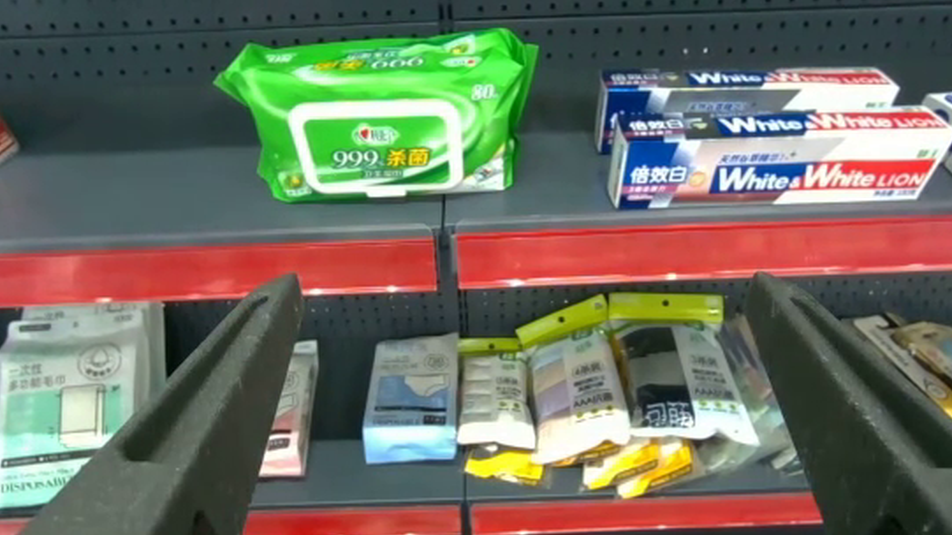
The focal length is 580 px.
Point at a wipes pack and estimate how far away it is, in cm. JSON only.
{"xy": [377, 117], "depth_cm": 38.8}
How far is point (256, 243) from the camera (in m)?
0.42
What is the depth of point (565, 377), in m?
0.79
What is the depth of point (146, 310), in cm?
80.6
